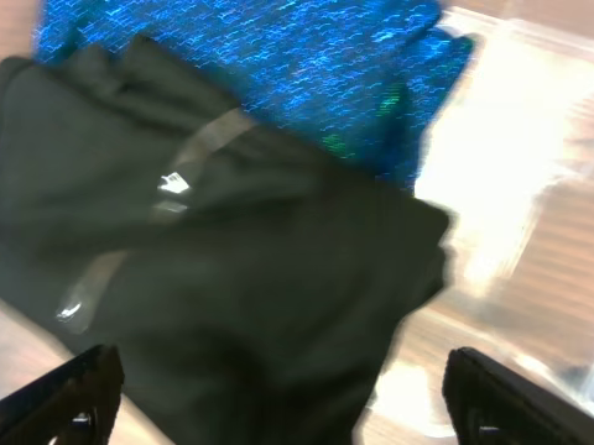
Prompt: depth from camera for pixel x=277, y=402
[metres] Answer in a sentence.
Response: Pixel x=277, y=402 sits about 0.197 metres away.

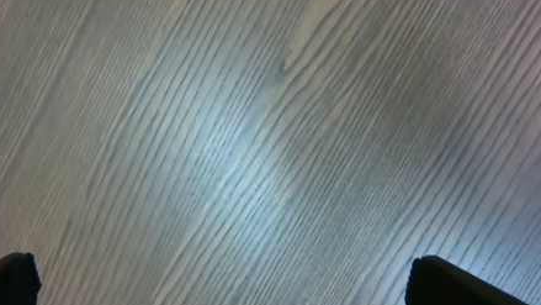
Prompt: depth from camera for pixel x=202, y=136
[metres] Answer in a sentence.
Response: Pixel x=202, y=136 sits about 0.397 metres away.

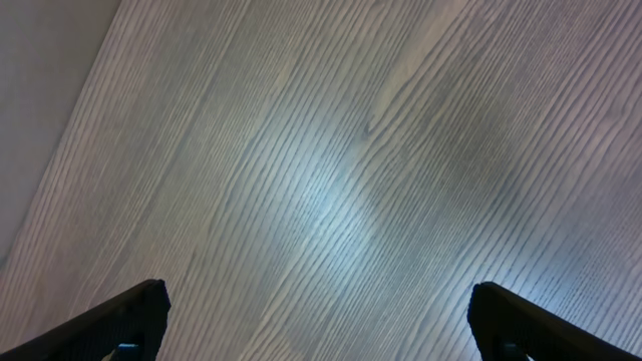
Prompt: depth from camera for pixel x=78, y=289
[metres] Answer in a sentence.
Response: Pixel x=78, y=289 sits about 0.462 metres away.

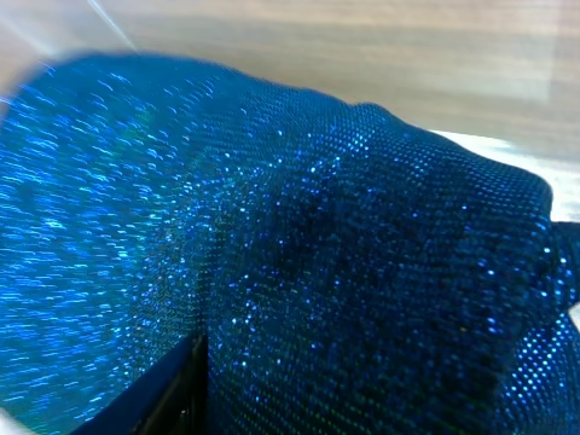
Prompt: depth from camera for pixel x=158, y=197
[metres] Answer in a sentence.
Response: Pixel x=158, y=197 sits about 0.127 metres away.

